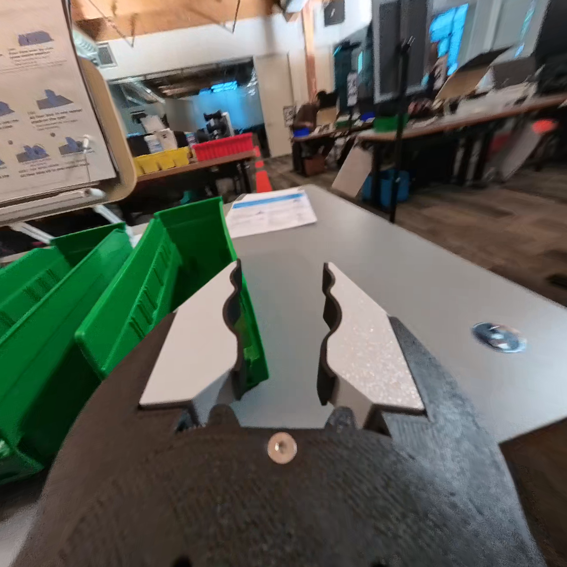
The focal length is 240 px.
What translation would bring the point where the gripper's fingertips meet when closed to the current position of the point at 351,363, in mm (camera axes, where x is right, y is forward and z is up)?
(21, -80, -39)

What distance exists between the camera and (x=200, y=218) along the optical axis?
374 millimetres

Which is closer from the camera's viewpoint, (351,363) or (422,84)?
(351,363)

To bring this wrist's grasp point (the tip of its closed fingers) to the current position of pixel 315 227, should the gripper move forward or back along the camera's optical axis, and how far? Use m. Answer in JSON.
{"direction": "forward", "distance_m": 0.321}

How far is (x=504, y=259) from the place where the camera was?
1424 mm

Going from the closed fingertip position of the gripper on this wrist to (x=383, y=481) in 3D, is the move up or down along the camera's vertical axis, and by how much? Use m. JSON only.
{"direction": "down", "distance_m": 0.052}

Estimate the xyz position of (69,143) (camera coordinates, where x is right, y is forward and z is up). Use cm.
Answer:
(-35.6, 39.6, 23.3)

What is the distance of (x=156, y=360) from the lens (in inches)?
2.88

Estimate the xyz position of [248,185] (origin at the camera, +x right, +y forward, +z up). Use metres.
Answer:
(-0.304, 2.047, 0.845)

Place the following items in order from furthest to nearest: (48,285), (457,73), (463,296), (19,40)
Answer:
1. (457,73)
2. (19,40)
3. (48,285)
4. (463,296)

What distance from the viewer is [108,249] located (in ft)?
0.961

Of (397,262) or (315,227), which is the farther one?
(315,227)

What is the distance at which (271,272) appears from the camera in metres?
0.360

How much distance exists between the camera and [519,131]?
2.159 metres

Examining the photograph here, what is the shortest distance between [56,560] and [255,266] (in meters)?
0.355

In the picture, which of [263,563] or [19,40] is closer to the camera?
[263,563]

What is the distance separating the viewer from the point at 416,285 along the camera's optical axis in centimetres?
27.9

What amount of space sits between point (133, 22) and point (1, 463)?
7.735 meters

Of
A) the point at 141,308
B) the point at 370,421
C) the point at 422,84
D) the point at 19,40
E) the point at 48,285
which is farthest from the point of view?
the point at 422,84

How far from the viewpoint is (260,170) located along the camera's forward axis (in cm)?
312.7

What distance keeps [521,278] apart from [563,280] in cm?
14.7

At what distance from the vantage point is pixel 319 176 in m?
4.257

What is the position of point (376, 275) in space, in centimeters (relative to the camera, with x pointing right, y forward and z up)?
(12.0, 30.9, 1.1)

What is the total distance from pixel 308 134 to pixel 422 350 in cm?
481.1

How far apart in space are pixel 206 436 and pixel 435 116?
3152 millimetres

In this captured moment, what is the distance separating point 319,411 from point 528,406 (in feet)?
0.455

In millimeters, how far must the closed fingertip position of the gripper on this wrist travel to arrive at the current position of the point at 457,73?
2733
